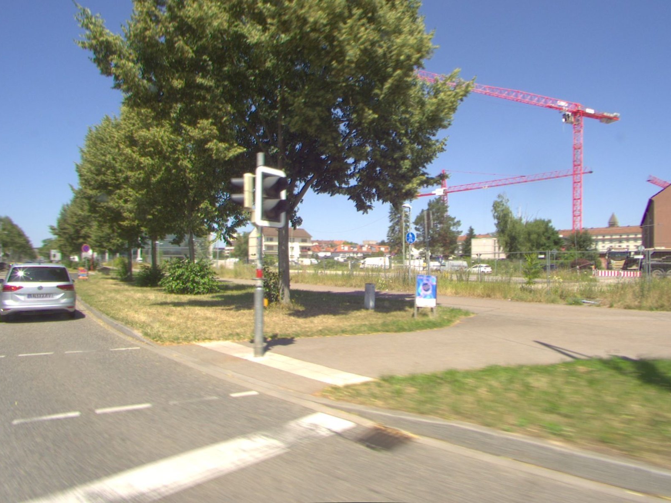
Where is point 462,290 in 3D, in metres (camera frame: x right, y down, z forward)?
(5.85, 1.73, 18.66)

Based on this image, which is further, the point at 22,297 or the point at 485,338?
the point at 22,297

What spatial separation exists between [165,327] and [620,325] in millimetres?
11335

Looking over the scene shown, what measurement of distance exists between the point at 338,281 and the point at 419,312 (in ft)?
47.9

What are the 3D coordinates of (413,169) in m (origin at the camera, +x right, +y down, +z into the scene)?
(2.63, -2.64, 13.69)

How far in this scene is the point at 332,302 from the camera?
51.9 feet

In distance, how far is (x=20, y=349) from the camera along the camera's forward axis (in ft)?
26.6

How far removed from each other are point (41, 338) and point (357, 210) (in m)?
9.68

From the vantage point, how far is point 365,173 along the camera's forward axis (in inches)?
532

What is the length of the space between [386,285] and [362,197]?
8.80 metres

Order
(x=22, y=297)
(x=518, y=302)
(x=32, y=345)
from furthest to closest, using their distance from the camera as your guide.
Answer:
(x=518, y=302), (x=22, y=297), (x=32, y=345)

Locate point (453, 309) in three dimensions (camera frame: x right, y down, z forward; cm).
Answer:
(388, 185, 1327)

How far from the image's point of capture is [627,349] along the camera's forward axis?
755 centimetres

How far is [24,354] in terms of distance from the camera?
7643 millimetres

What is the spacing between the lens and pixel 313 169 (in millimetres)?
13615

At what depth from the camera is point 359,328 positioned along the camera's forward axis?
1007 cm

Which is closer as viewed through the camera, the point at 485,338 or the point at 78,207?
the point at 485,338

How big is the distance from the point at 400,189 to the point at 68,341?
8727 millimetres

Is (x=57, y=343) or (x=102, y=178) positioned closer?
(x=57, y=343)

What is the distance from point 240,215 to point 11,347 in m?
5.29

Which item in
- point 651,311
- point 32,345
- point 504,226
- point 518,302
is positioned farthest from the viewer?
point 504,226

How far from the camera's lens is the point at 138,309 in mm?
13203

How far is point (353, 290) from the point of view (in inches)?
911
